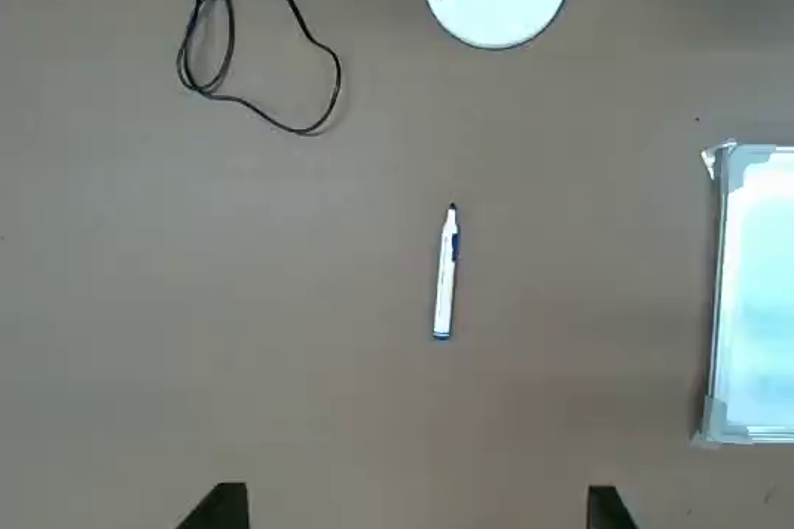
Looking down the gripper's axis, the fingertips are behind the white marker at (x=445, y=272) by 43 cm.
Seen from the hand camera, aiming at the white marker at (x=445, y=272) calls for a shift up.
